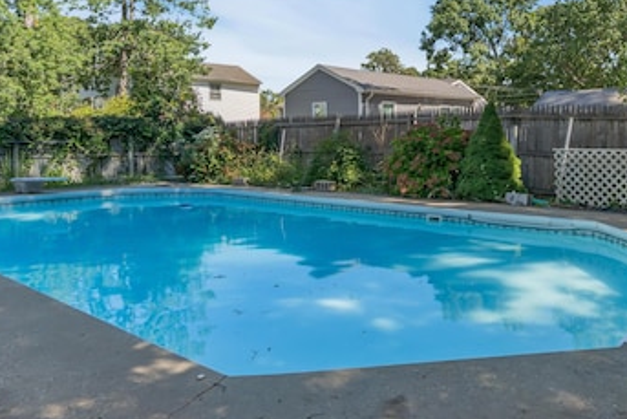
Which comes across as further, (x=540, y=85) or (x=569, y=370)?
(x=540, y=85)

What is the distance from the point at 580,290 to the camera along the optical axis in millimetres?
5644

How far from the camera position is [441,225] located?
30.6 feet

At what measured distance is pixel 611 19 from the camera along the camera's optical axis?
76.0ft

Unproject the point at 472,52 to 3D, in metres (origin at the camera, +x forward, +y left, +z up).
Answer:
(33.37, -10.37, 10.24)

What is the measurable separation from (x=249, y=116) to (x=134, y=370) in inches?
1101

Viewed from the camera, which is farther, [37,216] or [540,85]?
[540,85]

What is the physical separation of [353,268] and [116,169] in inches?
458

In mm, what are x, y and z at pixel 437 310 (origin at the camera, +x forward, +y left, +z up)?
(5420, -1254, -980)

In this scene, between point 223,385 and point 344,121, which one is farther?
point 344,121

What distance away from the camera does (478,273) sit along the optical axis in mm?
6590

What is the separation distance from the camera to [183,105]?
68.2ft

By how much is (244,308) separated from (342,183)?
7883 mm

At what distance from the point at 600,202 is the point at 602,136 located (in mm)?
1262

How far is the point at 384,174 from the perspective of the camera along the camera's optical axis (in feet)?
41.3

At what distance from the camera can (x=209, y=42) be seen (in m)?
22.3

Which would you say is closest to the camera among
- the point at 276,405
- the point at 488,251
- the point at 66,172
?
the point at 276,405

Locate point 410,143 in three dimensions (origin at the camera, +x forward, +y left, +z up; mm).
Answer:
(11664, -2147, 1447)

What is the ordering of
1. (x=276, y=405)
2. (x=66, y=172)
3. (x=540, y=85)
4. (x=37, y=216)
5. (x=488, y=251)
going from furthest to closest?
(x=540, y=85)
(x=66, y=172)
(x=37, y=216)
(x=488, y=251)
(x=276, y=405)

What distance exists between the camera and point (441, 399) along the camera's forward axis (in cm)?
254

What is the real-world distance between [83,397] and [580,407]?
222 centimetres

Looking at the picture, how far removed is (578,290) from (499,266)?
4.16ft

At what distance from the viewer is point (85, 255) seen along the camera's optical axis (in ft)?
28.9
